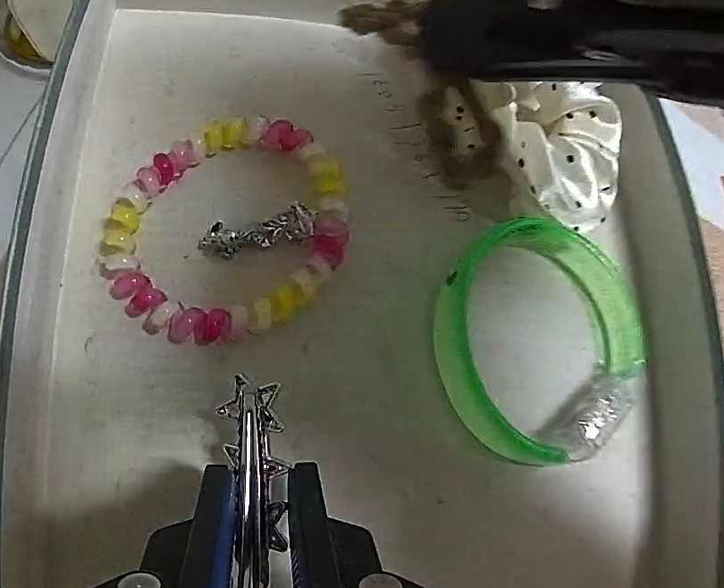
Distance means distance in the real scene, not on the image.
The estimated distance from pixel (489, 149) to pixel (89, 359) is 0.134 metres.
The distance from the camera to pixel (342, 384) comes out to 0.151 metres.
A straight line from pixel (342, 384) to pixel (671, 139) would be 0.159 metres long.
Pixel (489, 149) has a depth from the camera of 0.168 metres.
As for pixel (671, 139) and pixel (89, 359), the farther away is pixel (671, 139).
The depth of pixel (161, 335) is 0.141 metres.
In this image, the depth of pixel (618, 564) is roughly 0.161 metres.
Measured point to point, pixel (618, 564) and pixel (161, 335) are 0.168 metres apart.
